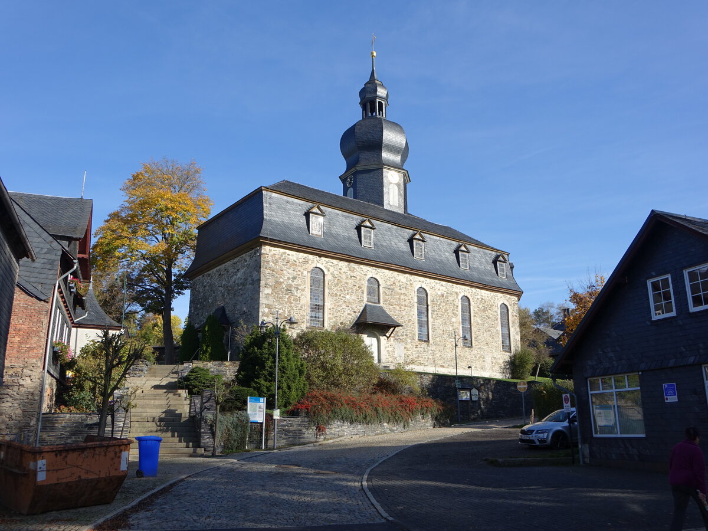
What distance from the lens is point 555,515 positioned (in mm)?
9438

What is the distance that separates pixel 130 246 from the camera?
32.9 metres

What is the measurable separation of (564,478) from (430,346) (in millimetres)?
20464

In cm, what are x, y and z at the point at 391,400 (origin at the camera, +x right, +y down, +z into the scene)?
(150, 538, 2475)

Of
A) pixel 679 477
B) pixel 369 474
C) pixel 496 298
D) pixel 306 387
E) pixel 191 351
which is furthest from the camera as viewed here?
pixel 496 298

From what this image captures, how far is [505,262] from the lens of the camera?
40.3 m

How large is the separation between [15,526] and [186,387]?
47.1 ft

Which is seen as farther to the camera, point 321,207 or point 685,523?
point 321,207

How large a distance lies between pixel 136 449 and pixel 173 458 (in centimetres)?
118

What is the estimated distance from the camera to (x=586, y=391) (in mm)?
16641

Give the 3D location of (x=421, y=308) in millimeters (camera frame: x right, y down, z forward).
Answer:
(3727, 2360, 34188)

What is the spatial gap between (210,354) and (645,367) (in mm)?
18705

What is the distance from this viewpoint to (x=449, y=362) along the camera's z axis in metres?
34.2

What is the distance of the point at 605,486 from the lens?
12.1m

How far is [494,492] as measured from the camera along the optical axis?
11414mm

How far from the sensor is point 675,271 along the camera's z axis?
14.6 meters

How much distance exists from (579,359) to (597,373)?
2.56 ft

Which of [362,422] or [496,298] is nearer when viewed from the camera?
[362,422]

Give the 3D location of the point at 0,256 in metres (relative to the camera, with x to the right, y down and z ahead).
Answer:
(-7.13, -0.18, 12.49)

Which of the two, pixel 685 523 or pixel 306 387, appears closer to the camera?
pixel 685 523

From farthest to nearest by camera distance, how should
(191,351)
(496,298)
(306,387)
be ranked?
(496,298) → (191,351) → (306,387)

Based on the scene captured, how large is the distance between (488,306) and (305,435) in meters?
19.3

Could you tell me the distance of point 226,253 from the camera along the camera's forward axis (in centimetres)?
3019
